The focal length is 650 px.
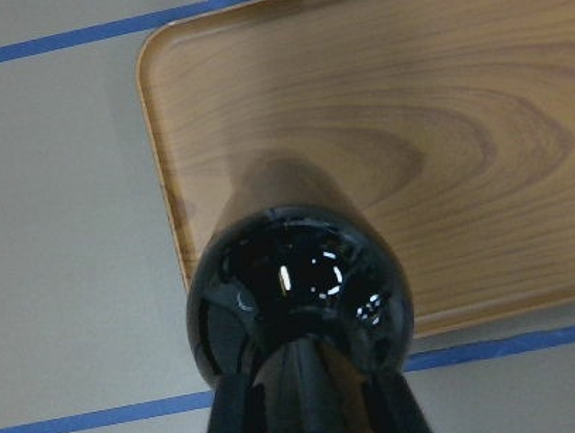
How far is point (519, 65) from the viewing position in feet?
1.325

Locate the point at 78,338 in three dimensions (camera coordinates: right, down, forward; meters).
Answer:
(-0.133, 0.077, 0.415)

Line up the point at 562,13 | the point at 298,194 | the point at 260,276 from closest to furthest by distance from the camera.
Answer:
the point at 260,276, the point at 298,194, the point at 562,13

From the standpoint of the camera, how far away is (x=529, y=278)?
40.6 cm

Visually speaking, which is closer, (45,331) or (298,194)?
(298,194)

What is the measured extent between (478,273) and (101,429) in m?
0.254

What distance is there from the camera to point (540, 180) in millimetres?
405

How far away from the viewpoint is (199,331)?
0.207m

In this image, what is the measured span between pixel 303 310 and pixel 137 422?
26.8 cm

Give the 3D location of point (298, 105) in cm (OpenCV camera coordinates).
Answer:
(0.7, -7.0, 40.8)

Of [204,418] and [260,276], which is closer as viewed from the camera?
[260,276]

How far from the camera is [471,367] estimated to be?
410 millimetres

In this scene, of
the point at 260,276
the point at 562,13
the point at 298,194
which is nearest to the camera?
the point at 260,276

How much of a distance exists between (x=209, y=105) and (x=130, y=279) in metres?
0.121

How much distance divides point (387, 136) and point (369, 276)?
22.1cm

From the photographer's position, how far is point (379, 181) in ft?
1.336

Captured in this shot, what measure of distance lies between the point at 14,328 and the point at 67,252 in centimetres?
5.9

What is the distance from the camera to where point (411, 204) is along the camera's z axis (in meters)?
0.407

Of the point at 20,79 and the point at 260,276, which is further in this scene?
the point at 20,79

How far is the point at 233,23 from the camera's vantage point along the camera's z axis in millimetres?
406

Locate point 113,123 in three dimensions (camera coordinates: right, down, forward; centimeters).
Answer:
(-11.1, -5.9, 41.2)

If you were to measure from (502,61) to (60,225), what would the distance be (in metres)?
0.296

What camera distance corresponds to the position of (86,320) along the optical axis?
0.415m
